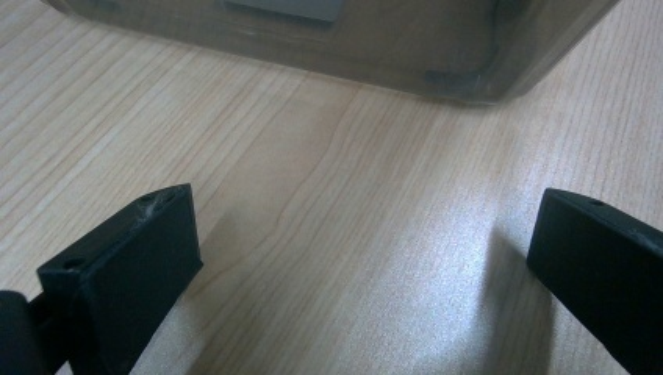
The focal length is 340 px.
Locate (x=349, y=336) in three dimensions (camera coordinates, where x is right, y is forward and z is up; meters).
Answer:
(0.005, 0.095, -0.042)

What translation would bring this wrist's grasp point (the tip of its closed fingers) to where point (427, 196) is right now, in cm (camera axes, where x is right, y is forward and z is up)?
(2.3, 0.0, 0.5)

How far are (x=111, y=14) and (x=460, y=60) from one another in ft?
0.492

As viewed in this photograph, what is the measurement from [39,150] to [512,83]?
0.174 metres

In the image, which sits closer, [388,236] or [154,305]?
[154,305]

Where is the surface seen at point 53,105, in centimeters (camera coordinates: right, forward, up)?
(-10.8, 13.1, 3.2)

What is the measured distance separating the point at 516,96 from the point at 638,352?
3.75 inches

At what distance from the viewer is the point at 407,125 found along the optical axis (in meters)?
0.127

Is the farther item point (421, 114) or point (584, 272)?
point (421, 114)

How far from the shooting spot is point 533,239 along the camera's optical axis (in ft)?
0.286

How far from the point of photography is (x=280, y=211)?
111mm

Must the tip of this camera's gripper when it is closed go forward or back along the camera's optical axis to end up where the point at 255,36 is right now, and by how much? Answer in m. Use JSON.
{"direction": "forward", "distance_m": 0.028}

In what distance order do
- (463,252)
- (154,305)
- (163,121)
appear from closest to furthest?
(154,305) < (463,252) < (163,121)

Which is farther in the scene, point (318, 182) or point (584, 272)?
point (318, 182)

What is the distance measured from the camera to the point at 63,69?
13.9cm

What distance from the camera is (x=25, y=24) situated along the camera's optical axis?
5.90 inches

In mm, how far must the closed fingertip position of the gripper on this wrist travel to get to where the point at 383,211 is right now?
8

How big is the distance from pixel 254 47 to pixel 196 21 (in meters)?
0.030

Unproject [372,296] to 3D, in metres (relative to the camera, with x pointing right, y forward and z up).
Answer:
(0.012, 0.100, -0.032)

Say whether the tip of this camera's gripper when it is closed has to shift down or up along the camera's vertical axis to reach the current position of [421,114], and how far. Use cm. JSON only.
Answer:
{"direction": "up", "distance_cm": 3.5}

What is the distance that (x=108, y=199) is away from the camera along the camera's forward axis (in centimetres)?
11.4

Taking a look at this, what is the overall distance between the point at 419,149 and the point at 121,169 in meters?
0.106

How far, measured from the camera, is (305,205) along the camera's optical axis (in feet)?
0.369

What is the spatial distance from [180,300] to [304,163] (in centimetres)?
5.8

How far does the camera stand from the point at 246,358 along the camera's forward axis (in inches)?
3.68

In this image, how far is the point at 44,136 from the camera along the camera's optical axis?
0.408 ft

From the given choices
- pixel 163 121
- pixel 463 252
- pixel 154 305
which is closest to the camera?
pixel 154 305
